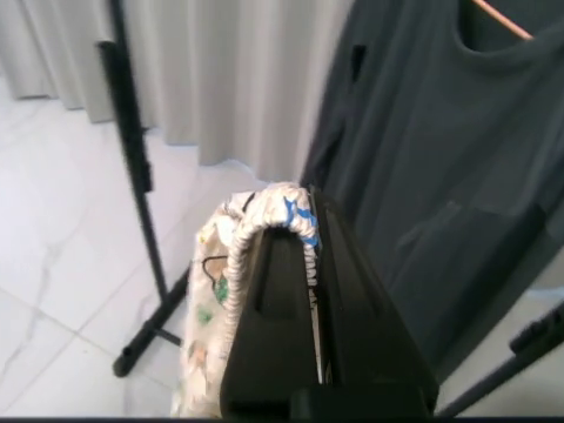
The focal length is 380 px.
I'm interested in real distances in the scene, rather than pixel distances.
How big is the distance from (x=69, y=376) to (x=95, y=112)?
1072mm

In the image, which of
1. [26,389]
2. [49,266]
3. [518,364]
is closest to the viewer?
[518,364]

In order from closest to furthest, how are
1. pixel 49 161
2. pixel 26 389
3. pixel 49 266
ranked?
pixel 26 389 → pixel 49 266 → pixel 49 161

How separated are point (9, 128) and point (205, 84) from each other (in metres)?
0.894

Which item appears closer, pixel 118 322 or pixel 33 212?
pixel 118 322

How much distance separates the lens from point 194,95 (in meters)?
1.297

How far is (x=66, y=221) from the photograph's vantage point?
1225 mm

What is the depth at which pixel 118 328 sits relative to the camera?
39.49 inches

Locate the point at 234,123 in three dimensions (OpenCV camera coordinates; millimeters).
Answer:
(-173, -315, 1364)

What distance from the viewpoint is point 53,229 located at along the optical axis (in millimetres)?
1196

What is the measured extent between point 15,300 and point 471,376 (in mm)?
1263

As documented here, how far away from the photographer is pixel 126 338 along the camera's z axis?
98.6 cm

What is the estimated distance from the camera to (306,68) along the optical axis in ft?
3.671

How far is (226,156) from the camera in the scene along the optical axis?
1.476m

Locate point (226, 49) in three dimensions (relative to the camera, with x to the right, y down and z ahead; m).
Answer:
(-0.174, -0.500, 1.170)

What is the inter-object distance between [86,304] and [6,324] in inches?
7.81

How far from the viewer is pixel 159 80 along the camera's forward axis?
4.424 feet

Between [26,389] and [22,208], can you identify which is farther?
[22,208]

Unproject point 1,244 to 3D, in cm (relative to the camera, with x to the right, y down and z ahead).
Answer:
(-86.4, 10.3, 113.5)

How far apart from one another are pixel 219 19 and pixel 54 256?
86.3 cm

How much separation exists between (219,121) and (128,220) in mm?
462

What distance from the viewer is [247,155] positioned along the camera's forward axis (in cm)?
145.0

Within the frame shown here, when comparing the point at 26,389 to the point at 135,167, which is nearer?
the point at 135,167
